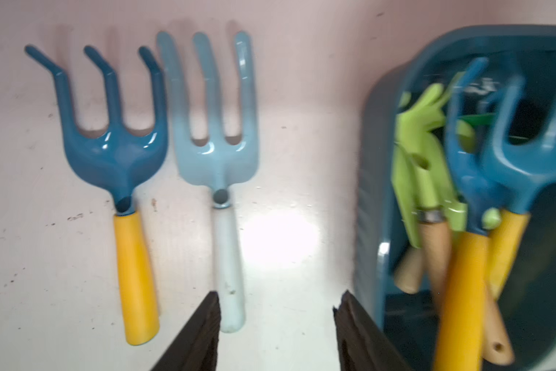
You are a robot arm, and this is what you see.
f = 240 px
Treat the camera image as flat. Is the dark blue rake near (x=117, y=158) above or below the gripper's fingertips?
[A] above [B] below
A
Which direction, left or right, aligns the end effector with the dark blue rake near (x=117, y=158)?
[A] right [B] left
B
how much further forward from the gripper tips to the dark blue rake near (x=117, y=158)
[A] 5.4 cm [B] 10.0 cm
B
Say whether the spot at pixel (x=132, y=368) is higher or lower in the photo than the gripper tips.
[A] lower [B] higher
A
